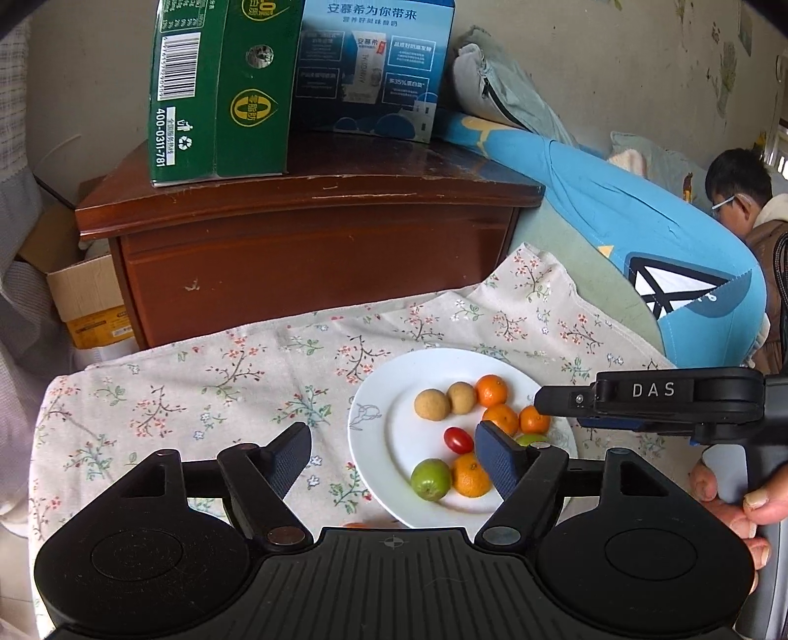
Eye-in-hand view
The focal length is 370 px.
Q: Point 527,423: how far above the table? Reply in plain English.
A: Its height is 0.023 m.
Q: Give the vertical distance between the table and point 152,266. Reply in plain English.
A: It's 0.094 m up.
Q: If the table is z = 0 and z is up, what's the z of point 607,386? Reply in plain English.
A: Its height is 0.154 m.
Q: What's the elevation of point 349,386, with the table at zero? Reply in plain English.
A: It's 0.000 m up.
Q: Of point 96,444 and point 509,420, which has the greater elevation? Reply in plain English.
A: Point 509,420 is higher.
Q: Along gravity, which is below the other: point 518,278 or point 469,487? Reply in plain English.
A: Point 469,487 is lower.
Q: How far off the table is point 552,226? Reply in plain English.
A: Its height is 0.117 m.
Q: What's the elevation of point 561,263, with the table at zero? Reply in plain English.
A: It's 0.085 m up.
